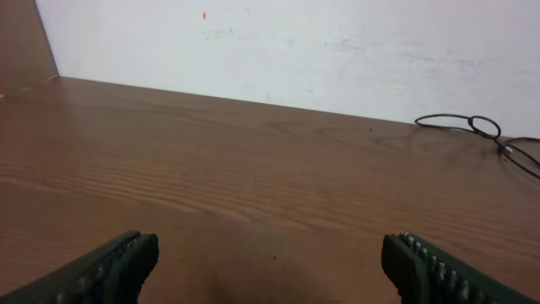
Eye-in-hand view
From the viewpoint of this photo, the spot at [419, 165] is 45 centimeters away.
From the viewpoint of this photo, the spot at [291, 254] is 28 centimeters away.
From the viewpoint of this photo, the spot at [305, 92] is 61 centimeters away.
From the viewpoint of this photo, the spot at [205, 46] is 58 centimeters away.
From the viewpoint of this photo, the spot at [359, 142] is 51 centimeters away.
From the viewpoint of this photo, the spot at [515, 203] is 39 centimeters away.
